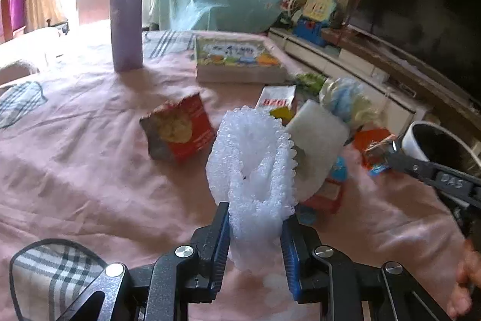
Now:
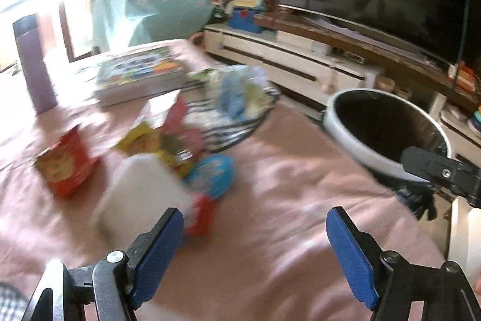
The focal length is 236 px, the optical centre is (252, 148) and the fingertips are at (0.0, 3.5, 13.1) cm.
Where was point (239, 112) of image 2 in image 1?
[345, 120]
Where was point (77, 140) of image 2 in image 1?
[200, 105]
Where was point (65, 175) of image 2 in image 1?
[183, 138]
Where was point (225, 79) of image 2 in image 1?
[340, 88]
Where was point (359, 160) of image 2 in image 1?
[431, 182]
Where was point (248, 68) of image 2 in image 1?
[354, 84]
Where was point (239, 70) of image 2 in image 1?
[349, 84]
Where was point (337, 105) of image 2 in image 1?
[414, 134]
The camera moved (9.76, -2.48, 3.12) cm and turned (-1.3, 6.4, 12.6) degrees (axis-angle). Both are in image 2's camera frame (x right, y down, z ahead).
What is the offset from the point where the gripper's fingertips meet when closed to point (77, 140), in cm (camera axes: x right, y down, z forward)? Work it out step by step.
In image 1: (200, 105)
Lens distortion: too large to triangulate
Estimated depth ~ 20.6 cm
Right of the camera ~ -19.2 cm
Down from the camera ~ -0.9 cm
Offset = (right, down, depth) - fingertips = (-19.2, -0.9, 20.6) - (0.0, 3.5, 13.1) = (-19.2, -4.4, 7.5) cm
If I closed now, would that point be between the fingertips? no
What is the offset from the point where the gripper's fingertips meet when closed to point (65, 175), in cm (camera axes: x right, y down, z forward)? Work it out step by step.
In image 1: (183, 138)
Lens distortion: too large to triangulate
Estimated depth ~ 18.2 cm
Right of the camera ~ -18.9 cm
Down from the camera ~ 2.8 cm
Offset = (right, down, depth) - fingertips = (-18.9, 2.8, 18.2) - (0.0, 3.5, 13.1) = (-18.9, -0.7, 5.1) cm
If I closed now, would that point be between the fingertips? no
